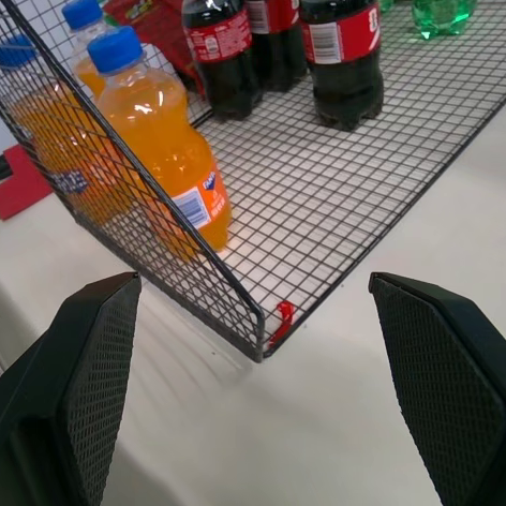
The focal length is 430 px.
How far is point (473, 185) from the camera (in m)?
0.29
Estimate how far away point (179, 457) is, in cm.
22.4
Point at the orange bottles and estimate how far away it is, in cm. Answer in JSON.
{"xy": [162, 152], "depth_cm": 25.9}
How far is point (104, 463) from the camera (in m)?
0.07
